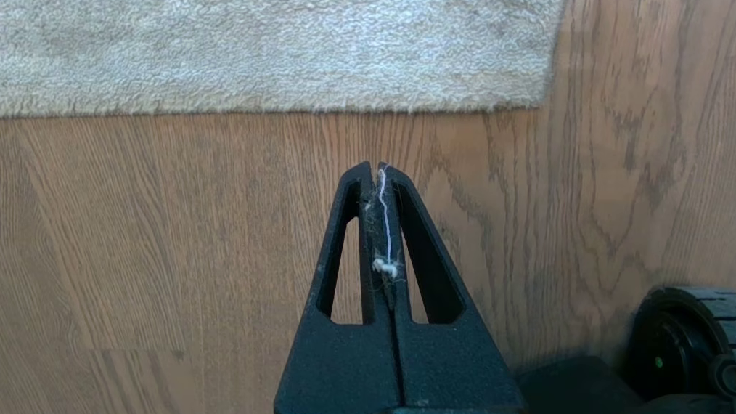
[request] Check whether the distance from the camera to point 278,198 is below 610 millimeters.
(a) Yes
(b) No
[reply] a
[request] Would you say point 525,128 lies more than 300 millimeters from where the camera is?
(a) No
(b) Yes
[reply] b
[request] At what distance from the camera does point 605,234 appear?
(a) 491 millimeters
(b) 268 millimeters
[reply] a
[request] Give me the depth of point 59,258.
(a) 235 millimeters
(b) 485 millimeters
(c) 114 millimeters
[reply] b
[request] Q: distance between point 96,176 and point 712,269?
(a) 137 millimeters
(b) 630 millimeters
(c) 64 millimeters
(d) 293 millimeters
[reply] b
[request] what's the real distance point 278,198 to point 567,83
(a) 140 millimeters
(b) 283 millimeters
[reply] b
